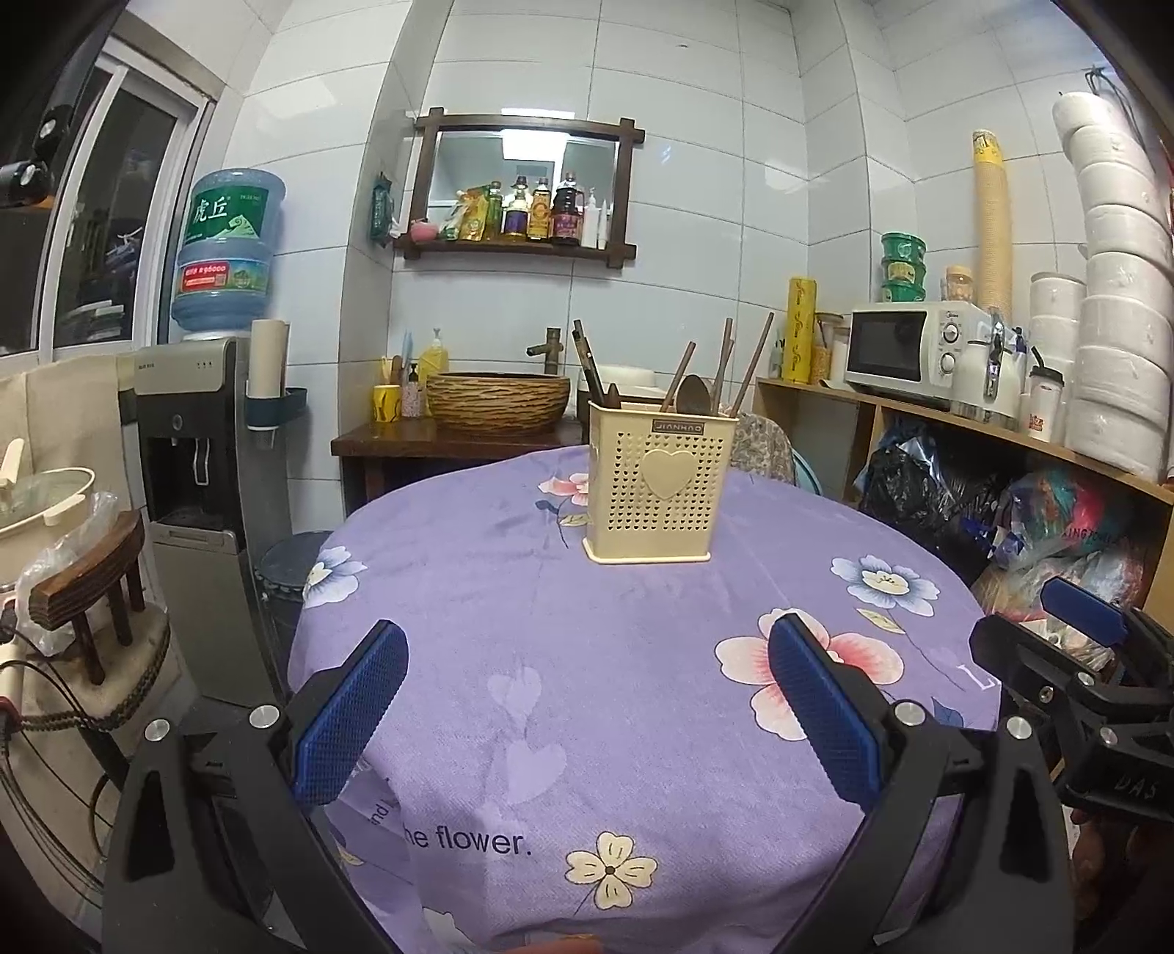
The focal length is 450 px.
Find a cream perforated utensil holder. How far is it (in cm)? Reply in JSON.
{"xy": [658, 468], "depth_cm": 42.6}
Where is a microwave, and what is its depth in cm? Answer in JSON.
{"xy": [902, 346], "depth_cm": 91.2}
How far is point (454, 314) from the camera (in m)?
1.329
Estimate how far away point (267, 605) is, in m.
0.801
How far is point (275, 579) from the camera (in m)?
0.785
